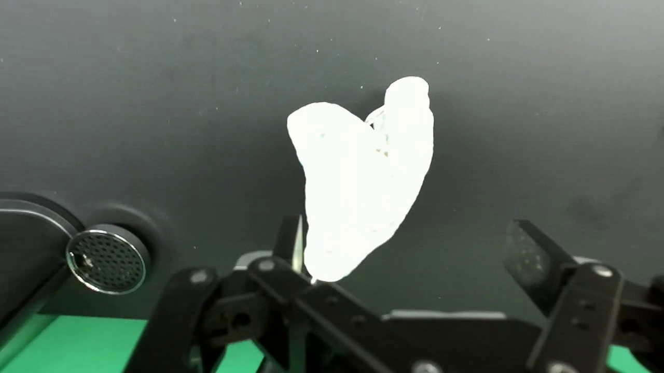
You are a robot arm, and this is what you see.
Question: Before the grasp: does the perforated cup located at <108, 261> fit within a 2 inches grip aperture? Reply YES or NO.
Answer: NO

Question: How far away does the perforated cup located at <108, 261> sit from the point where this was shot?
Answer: 0.445 meters

